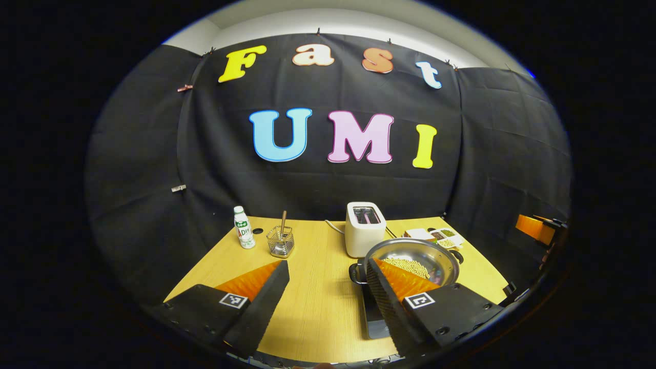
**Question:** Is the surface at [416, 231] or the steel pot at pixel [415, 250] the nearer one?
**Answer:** steel pot at pixel [415, 250]

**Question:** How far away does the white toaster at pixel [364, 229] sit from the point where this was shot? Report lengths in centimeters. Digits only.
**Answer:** 49.7

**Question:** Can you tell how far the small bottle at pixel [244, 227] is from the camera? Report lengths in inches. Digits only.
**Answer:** 21.0

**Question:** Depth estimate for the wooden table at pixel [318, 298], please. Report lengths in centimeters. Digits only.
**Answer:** 35.9

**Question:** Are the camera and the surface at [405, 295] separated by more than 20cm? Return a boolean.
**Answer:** false

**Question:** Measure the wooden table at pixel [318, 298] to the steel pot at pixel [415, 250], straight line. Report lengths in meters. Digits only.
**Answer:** 0.344

